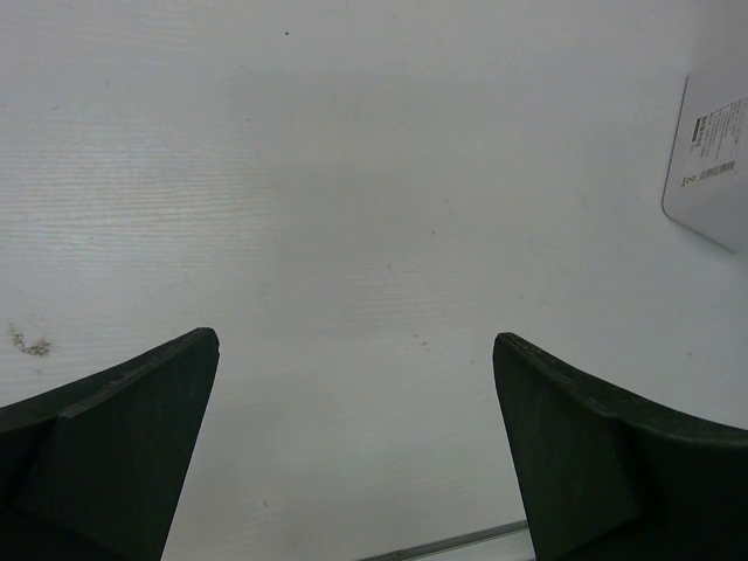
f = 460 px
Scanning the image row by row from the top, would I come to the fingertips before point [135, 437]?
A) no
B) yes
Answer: B)
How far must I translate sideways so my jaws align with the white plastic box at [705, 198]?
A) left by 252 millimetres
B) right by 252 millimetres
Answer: B)
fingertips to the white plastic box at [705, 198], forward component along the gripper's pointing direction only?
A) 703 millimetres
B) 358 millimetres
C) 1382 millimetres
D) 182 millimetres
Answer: D)
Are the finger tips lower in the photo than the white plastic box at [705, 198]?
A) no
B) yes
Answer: B)
